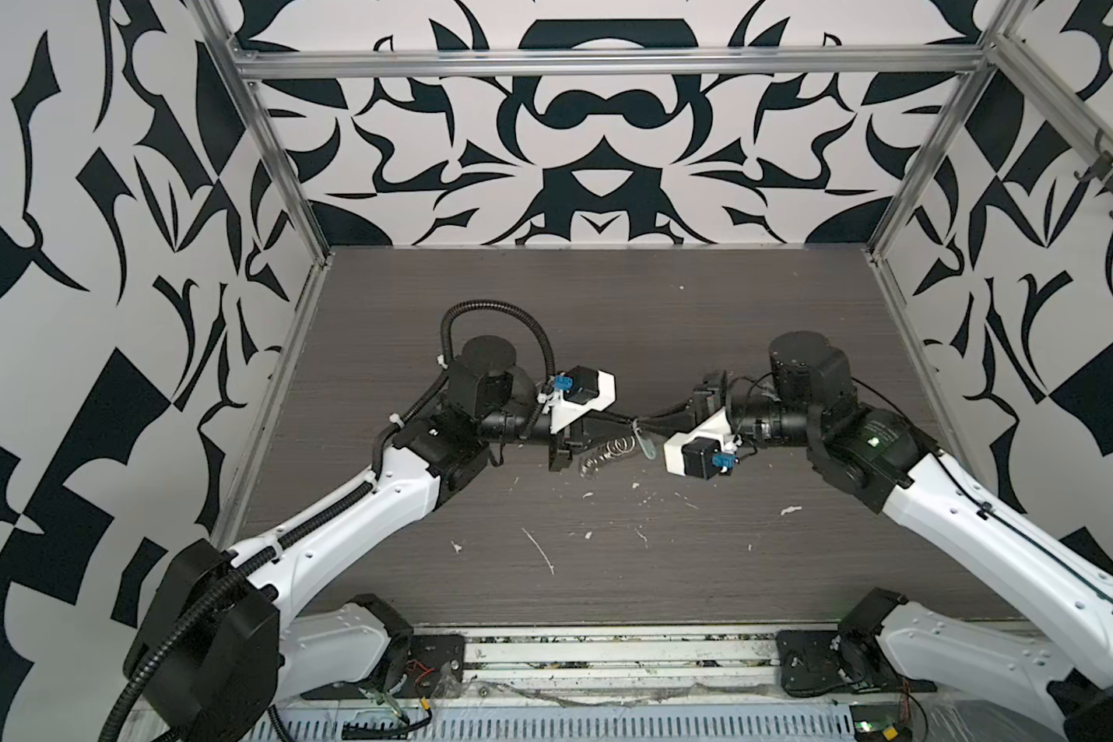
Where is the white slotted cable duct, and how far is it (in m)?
(562, 726), 0.717 m
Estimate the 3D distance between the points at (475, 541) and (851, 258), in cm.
93.9
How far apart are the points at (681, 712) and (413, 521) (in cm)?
44.5
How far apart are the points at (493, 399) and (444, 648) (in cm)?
38.4
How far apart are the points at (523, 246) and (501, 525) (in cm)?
60.4
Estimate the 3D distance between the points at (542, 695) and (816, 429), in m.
0.487
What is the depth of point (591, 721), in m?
0.719
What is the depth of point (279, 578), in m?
0.431
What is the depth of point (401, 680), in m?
0.732
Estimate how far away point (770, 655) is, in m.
0.768
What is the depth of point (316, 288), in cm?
122.0
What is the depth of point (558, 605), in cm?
80.3
